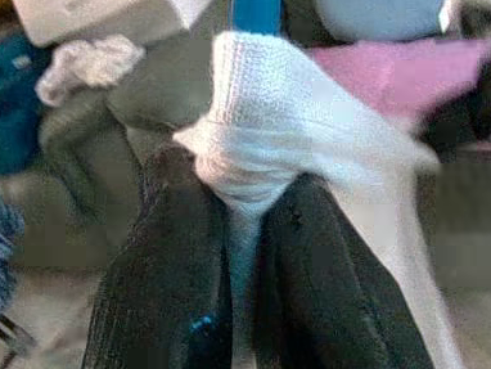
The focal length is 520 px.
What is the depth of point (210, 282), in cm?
6.3
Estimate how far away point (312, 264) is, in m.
0.07
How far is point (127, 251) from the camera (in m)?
0.07
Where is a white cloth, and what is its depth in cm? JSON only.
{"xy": [102, 62], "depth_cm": 104.0}
